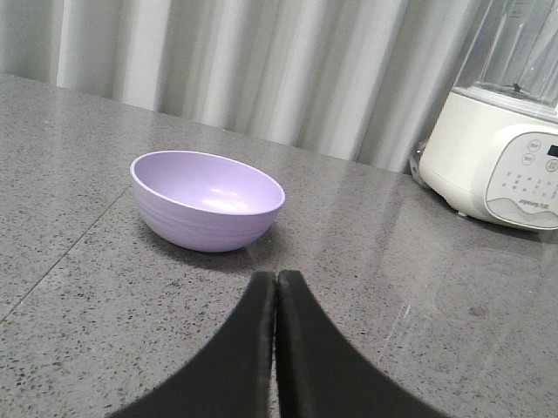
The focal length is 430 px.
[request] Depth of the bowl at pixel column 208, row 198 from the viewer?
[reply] 43.9 centimeters
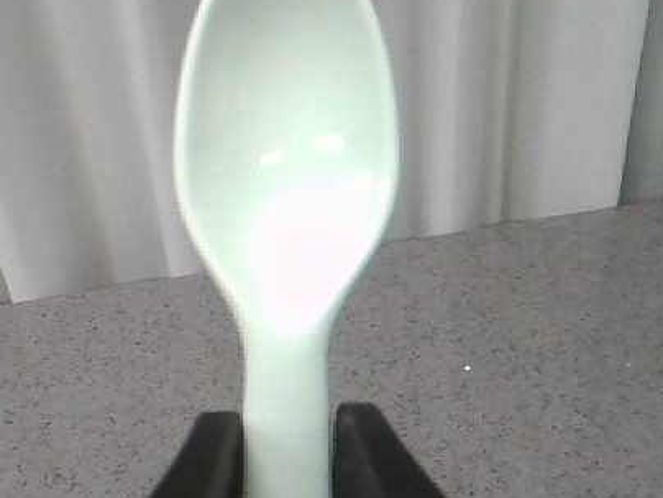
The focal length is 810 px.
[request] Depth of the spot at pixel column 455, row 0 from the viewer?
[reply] 66.3 centimeters
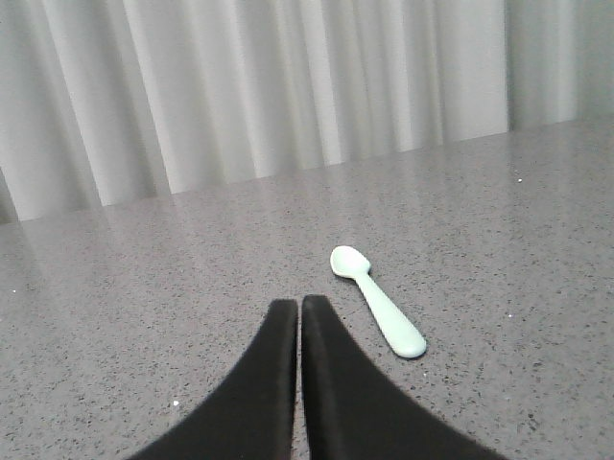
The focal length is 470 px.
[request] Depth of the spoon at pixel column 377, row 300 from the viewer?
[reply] 36.3 centimeters
